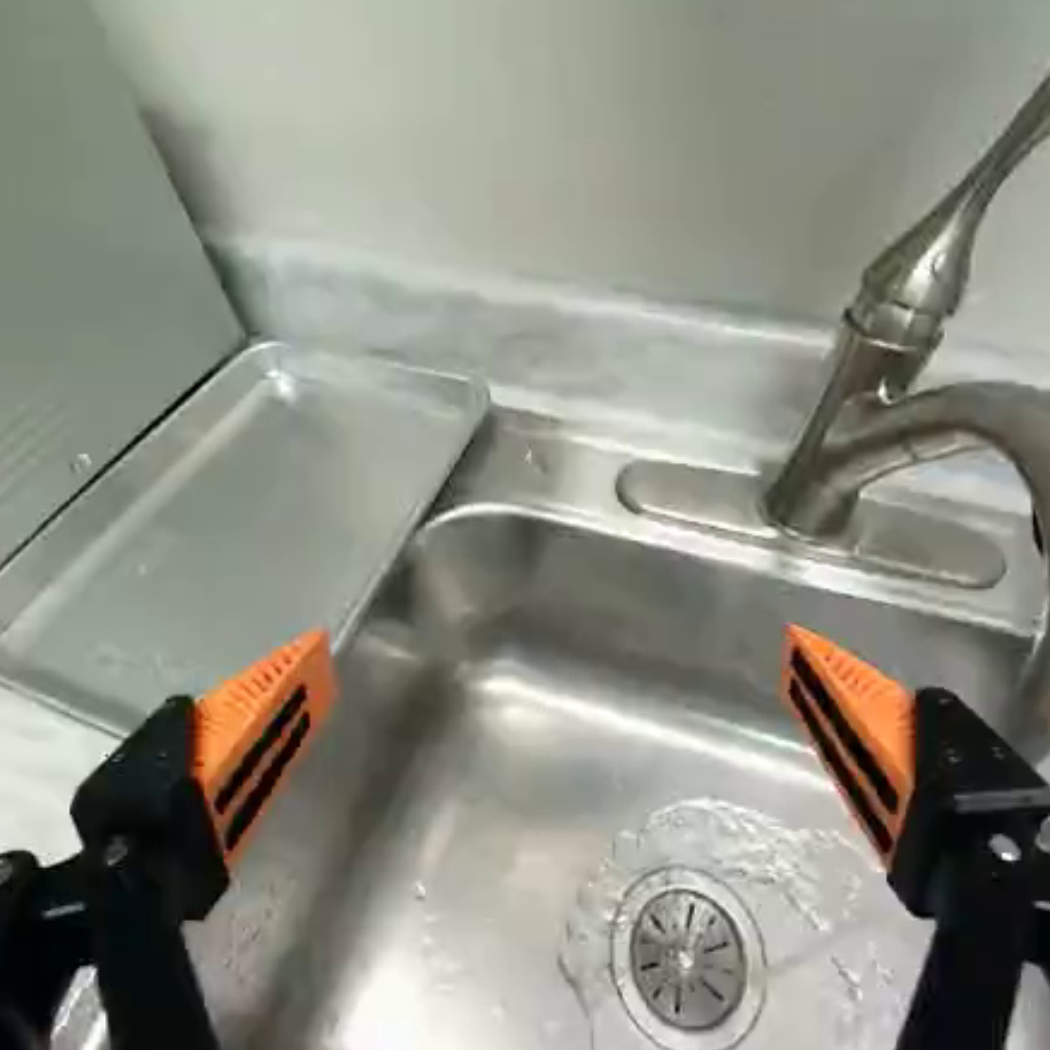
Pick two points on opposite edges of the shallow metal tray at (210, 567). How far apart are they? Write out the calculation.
Real span: about 32.5 cm
Endpoints: (58, 705), (426, 374)
Apparent span = sqrt((426 - 58)^2 + (705 - 374)^2) = 495 px
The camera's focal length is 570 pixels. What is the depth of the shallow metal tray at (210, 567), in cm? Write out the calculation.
Depth = focal length * real span / apparent span = 570 * 32.5 / 495 = 37.4 cm
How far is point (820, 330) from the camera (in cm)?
39.4
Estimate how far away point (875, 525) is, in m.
0.384
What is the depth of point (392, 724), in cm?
41.5
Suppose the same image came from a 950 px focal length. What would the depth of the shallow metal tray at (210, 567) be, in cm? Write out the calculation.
Depth = focal length * real span / apparent span = 950 * 32.5 / 495 = 62.4 cm
